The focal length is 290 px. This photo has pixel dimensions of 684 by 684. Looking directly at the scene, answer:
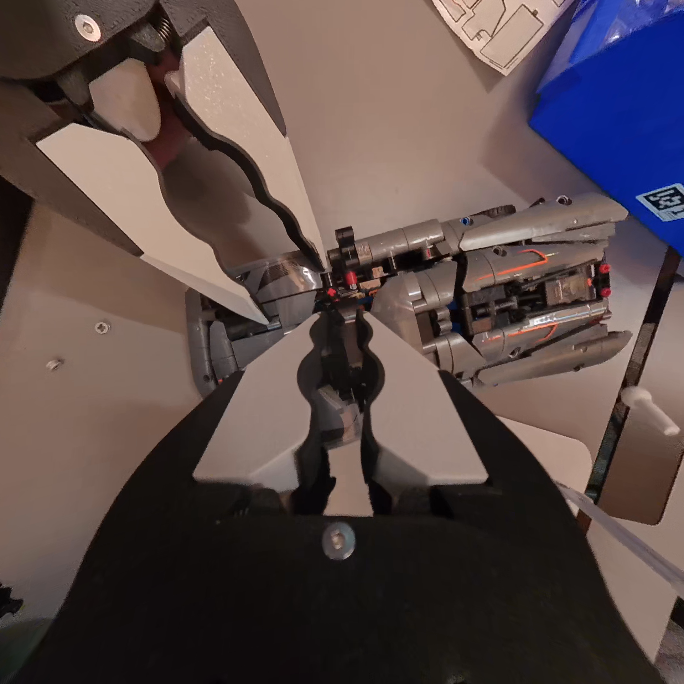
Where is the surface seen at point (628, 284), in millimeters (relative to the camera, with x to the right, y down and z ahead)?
(277, -56, 277)

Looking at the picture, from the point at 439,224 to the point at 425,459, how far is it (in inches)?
6.05

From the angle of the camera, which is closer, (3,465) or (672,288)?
(3,465)

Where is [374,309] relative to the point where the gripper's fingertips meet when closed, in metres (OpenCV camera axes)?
(0.018, -0.003, 0.006)

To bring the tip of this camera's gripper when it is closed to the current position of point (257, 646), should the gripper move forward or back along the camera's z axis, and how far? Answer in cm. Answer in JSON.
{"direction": "back", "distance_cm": 11.4}

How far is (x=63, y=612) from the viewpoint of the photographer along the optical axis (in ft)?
0.145

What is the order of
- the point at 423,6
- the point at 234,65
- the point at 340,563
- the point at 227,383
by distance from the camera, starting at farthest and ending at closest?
the point at 423,6, the point at 234,65, the point at 227,383, the point at 340,563

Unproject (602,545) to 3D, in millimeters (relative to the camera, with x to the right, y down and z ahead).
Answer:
(272, 212, 300)

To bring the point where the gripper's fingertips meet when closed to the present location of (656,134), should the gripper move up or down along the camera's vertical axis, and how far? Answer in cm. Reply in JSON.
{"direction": "up", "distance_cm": 12.7}

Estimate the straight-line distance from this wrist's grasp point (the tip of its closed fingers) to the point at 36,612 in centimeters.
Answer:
29.6

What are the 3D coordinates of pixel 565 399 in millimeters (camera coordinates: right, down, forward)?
(214, 55, 275)

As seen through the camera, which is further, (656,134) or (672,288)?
(672,288)

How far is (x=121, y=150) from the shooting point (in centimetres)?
10.1

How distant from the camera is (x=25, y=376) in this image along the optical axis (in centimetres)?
18.5

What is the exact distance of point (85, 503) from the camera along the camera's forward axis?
0.654 feet

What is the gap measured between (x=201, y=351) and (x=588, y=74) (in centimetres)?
30.3

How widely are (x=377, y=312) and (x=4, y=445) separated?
0.835 feet

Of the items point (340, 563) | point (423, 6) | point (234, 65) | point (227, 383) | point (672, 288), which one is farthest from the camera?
point (672, 288)

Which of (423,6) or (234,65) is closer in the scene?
(234,65)

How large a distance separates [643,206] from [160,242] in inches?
14.82

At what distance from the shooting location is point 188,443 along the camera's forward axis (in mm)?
70

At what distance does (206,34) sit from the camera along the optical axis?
104 mm

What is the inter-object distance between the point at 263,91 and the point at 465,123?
0.617 ft

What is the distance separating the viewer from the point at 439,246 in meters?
0.173

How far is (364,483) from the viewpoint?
0.240m

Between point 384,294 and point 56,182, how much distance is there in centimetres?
13.7

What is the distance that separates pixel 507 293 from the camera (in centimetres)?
17.3
